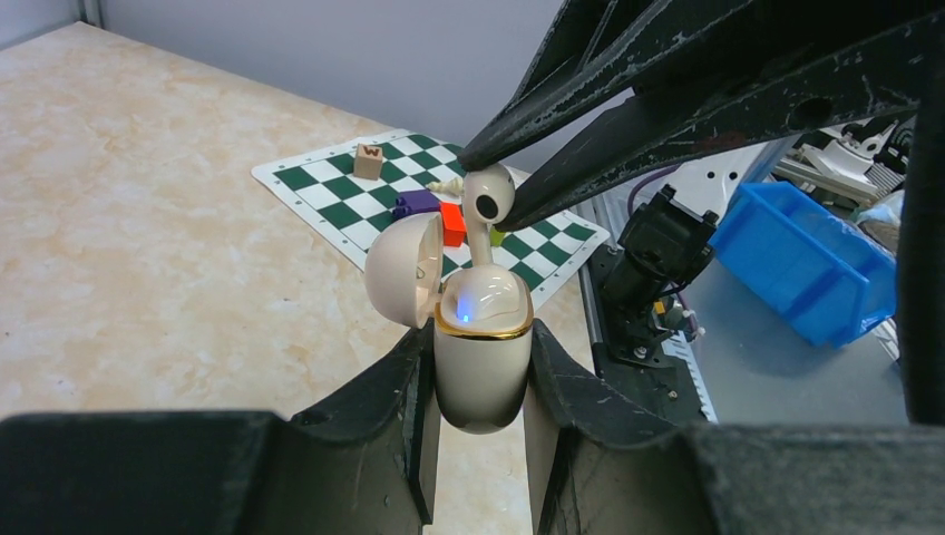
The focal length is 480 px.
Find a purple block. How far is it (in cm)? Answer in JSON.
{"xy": [416, 202], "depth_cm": 53.8}
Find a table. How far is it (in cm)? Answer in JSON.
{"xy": [135, 222], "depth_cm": 42.6}
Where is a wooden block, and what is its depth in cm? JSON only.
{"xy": [369, 161], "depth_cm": 57.8}
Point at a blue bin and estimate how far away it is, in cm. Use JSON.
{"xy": [808, 256], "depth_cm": 63.2}
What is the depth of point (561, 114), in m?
0.117
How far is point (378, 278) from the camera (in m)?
0.118
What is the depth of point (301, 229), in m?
0.492
